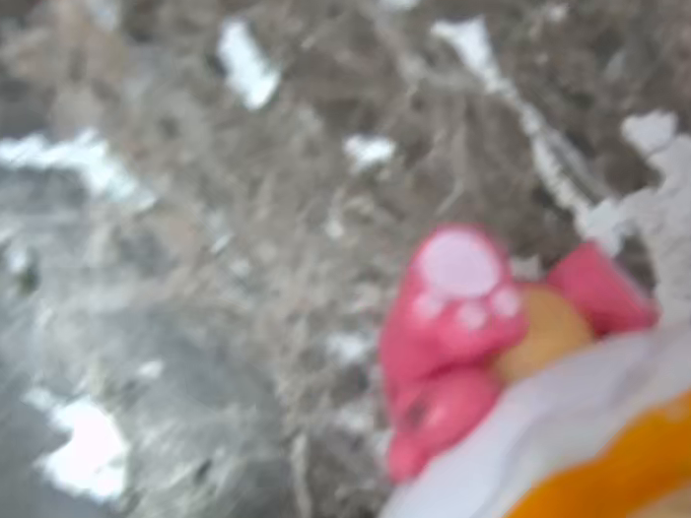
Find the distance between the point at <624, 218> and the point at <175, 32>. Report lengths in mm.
68

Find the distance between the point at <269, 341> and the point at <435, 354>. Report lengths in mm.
41

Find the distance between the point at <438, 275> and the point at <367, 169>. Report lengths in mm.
38

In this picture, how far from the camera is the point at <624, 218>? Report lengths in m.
0.098

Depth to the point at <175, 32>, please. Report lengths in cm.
10.3

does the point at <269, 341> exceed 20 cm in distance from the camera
no

